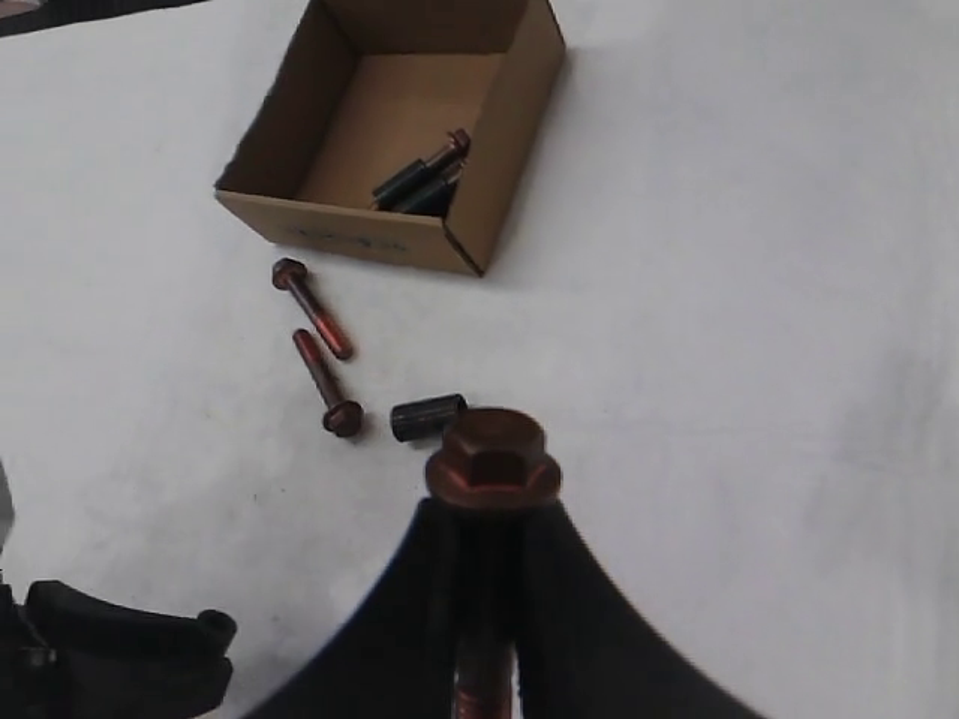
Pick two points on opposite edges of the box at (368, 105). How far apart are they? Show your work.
True size ≈ 15.8 cm
Endpoints: (277, 72), (526, 164)
Size in the image = √((526 - 277)² + (164 - 72)²) = 265 px
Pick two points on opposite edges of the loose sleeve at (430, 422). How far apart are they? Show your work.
True size ≈ 2.0 cm
Endpoints: (425, 399), (434, 438)
Size in the image = √((434 - 425)² + (438 - 399)²) = 40 px
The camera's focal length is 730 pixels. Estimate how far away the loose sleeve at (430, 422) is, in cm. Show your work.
Depth = focal length · true size / size in the image = 730 · 2.0 / 40 = 36.5 cm
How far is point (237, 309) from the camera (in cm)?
43.4
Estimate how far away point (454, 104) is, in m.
0.432
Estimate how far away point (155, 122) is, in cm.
53.7
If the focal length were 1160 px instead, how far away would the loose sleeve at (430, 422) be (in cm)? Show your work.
Depth = focal length · true size / size in the image = 1160 · 2.0 / 40 = 58.0 cm
